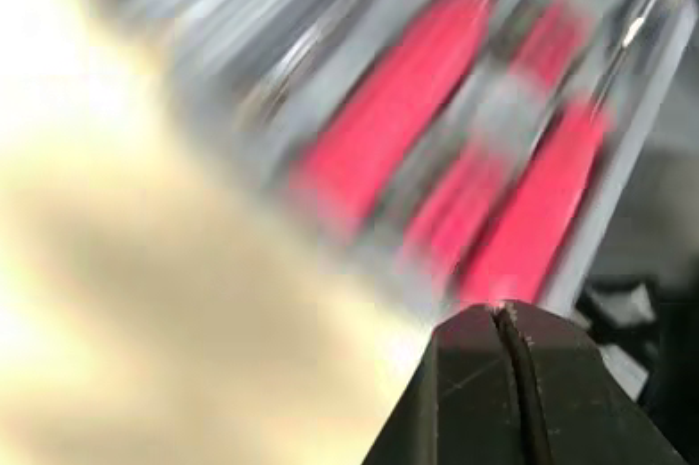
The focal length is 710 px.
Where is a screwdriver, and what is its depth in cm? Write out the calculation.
Location: (346, 168)
Edge pixels: (400, 41), (458, 83)
Size in the image = √((458 - 400)² + (83 - 41)²) = 72 px
True size ≈ 2.1 cm
Distance = focal length × true size / size in the image = 710 × 2.1 / 72 = 20.7 cm
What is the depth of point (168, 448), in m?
0.153
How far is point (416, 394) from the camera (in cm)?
7.2
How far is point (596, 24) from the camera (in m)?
0.266
